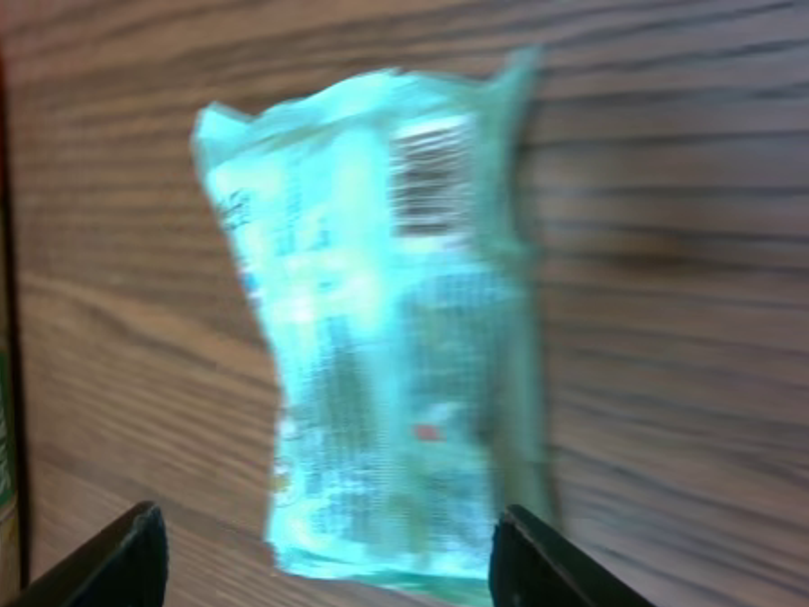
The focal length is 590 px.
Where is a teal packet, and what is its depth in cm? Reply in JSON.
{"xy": [357, 181], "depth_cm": 12.7}
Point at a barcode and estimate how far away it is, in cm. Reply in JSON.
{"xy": [433, 144], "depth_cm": 12.3}
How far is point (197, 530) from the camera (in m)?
0.212
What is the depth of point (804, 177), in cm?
11.3
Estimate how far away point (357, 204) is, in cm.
12.8
